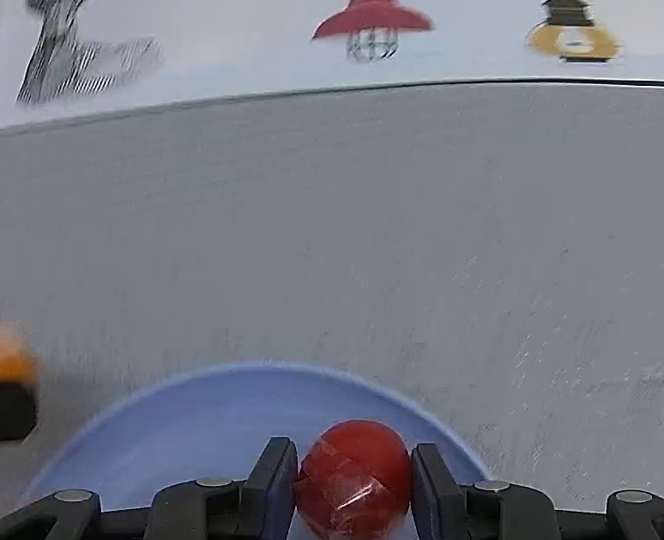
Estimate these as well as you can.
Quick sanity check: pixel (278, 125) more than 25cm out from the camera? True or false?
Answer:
true
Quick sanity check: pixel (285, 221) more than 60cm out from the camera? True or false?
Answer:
false
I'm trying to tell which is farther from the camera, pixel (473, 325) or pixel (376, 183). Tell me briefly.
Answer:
Pixel (376, 183) is deeper.
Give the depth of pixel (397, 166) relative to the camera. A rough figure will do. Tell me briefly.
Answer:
The camera is 34cm from pixel (397, 166).
